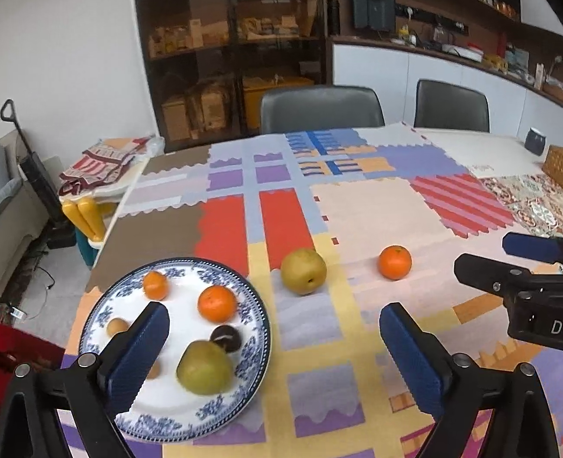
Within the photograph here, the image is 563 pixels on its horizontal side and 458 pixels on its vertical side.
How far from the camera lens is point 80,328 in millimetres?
244

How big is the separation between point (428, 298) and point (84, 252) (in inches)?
61.56

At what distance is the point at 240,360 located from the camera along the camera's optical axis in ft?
0.733

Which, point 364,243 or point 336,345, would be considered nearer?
point 336,345

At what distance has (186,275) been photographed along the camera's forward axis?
0.305 metres

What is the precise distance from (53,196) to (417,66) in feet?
7.662

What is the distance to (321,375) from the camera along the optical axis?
21.8cm

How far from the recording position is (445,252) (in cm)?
32.2

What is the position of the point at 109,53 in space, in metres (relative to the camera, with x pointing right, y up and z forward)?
(-0.977, 1.012, 1.040)

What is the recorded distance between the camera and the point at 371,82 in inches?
41.75

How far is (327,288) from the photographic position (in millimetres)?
294

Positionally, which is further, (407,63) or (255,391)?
(407,63)

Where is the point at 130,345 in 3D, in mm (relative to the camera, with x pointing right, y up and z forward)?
(-52, -40, 75)

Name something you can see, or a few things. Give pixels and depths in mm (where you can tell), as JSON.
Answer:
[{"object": "dark cup", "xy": [535, 140]}, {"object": "dark plum", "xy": [226, 338], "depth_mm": 225}, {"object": "loose pear", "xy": [304, 272], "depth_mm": 264}, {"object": "blue-and-white plate", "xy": [254, 317], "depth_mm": 256}, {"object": "loose orange", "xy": [395, 262], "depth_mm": 280}, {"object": "green pear", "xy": [205, 367], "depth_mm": 183}]

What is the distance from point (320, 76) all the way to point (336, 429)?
1356mm

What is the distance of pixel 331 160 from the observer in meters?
0.529

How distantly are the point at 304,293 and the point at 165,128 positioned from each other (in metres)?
1.238

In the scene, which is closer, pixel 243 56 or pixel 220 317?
pixel 220 317
